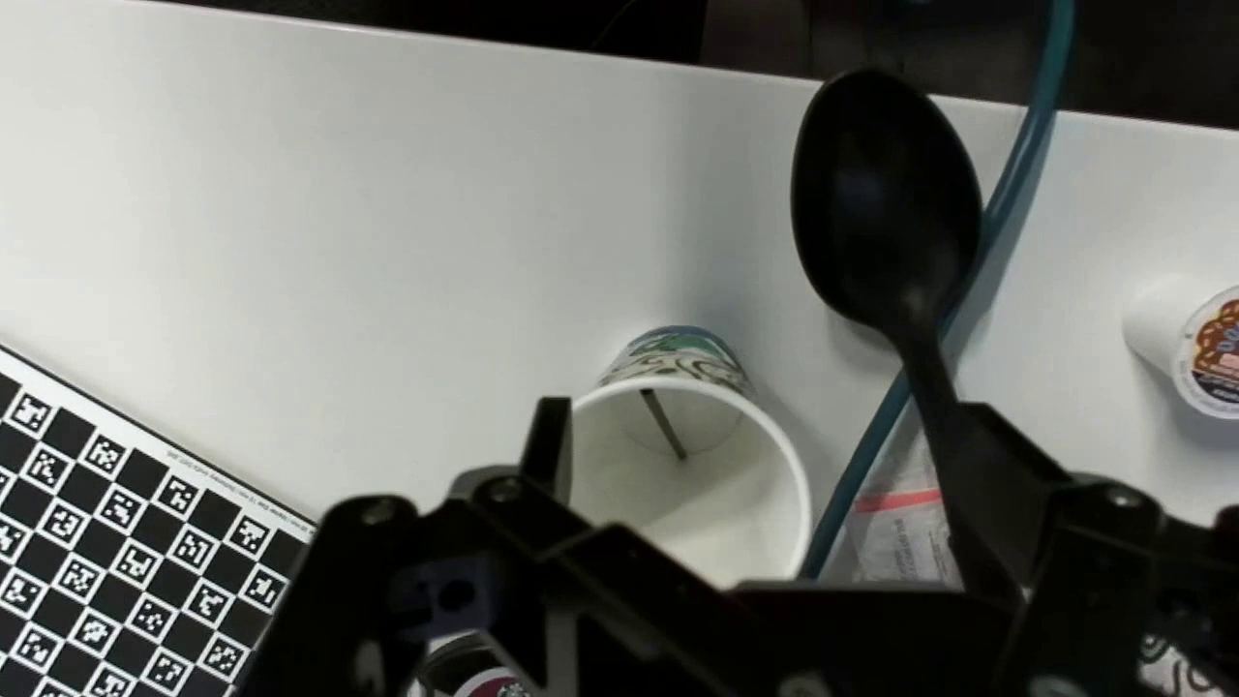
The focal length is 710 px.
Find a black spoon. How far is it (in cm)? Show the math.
Location: (884, 177)
Edge pixels: (799, 255), (968, 272)
Size in the image = √((968 - 799)² + (272 - 255)²) = 170 px
True size ≈ 6.1 cm
Depth = focal length · true size / size in the image = 710 · 6.1 / 170 = 25.5 cm
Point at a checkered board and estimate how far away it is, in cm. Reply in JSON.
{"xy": [148, 548], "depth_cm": 35.3}
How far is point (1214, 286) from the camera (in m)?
0.252
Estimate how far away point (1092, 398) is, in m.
0.300
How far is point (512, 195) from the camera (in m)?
0.301
